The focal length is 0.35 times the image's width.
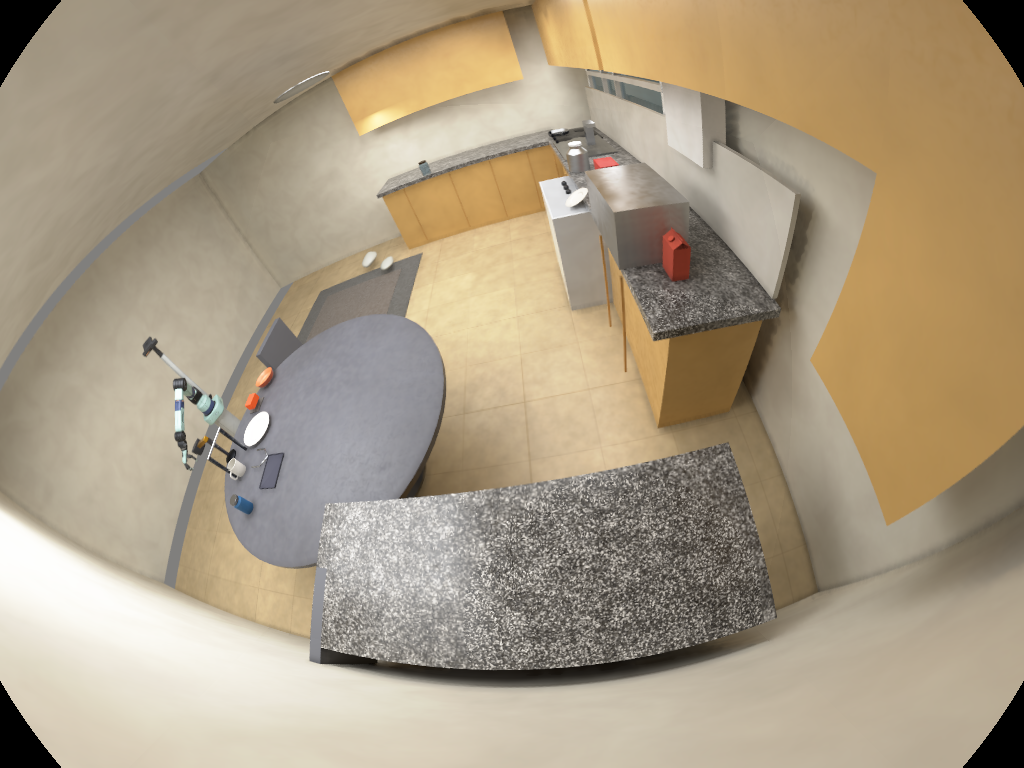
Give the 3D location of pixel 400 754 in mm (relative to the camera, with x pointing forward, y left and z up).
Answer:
(286, 156, -519)

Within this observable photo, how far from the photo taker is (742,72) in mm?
505

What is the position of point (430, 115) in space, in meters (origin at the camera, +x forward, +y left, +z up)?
(3.523, 1.025, 3.378)

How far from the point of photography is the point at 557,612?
901 mm

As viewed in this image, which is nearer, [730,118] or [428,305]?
[730,118]

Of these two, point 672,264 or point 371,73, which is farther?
point 371,73

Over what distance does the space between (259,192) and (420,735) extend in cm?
617.4

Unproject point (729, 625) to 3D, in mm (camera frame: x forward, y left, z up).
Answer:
(723, -623, -692)

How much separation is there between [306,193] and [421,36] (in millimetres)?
2789

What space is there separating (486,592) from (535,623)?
0.19 meters

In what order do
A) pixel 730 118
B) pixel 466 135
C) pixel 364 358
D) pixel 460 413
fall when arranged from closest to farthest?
pixel 730 118 → pixel 364 358 → pixel 460 413 → pixel 466 135

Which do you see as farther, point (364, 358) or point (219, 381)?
point (219, 381)

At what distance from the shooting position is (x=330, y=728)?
33.1 centimetres

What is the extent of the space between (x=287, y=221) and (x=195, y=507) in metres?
4.26

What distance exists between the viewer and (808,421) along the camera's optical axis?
1.34 m

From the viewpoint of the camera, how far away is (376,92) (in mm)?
2925

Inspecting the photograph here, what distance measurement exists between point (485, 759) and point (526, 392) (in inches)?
89.10

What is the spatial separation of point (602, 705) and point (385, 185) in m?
5.08

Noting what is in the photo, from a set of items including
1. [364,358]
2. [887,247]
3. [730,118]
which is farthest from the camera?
[364,358]

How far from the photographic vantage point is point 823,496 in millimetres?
1218

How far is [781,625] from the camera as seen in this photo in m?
0.81

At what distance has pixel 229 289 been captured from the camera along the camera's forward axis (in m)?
4.14

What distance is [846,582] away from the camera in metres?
0.94
